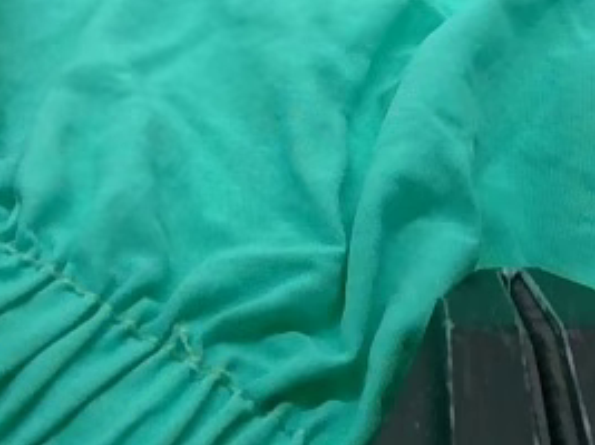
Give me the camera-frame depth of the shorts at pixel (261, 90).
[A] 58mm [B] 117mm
B
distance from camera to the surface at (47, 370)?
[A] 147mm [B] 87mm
B
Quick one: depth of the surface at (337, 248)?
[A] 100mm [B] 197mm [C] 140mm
A
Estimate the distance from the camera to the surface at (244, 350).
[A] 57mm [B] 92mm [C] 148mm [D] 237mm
B
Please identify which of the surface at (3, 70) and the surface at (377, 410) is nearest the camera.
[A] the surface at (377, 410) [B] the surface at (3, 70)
A
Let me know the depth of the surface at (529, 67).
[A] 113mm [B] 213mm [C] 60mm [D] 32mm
A
